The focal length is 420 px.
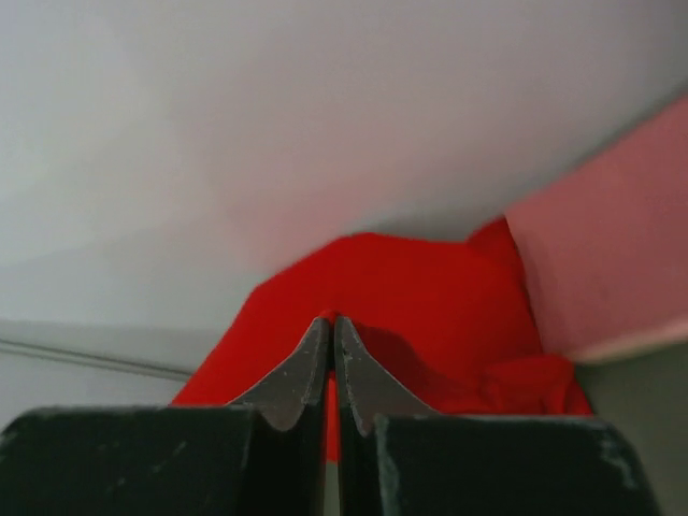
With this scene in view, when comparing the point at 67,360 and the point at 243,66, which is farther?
the point at 67,360

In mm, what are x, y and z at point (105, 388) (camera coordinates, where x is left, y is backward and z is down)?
(571, -1000, 304)

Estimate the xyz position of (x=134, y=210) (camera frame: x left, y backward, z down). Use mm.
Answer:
(318, -637, -78)

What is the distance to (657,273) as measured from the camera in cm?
42.5

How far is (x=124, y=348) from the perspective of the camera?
103.4cm

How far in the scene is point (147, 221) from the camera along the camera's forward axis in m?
0.659

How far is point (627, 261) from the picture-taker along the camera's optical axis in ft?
1.490

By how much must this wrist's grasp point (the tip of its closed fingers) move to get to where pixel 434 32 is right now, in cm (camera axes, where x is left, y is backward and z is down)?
(-9.7, -28.1, -25.6)

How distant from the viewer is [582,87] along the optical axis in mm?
480

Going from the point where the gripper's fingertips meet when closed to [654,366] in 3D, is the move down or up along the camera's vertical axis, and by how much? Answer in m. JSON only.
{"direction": "down", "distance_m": 0.092}

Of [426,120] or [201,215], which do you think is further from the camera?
[201,215]

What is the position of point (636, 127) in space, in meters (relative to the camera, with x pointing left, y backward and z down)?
(-0.368, -0.522, -0.168)

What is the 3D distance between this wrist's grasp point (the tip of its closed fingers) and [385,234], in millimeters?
551

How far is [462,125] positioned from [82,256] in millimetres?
659

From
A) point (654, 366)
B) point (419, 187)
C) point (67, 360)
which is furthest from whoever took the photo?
point (67, 360)

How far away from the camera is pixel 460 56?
450 millimetres

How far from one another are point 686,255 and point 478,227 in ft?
0.987

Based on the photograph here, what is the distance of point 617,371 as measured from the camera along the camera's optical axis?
1.556ft

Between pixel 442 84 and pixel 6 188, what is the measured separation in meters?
0.612

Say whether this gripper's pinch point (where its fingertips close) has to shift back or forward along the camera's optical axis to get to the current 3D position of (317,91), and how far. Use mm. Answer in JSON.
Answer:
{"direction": "forward", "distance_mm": 334}

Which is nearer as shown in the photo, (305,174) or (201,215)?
(305,174)

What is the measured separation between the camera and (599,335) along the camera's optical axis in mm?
457

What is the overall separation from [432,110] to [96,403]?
98.0 cm

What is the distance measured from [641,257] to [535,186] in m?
0.199

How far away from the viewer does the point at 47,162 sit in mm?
558

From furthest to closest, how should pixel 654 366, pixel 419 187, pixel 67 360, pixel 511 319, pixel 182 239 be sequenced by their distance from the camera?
pixel 67 360, pixel 182 239, pixel 419 187, pixel 511 319, pixel 654 366

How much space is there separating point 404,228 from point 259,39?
1.171 feet
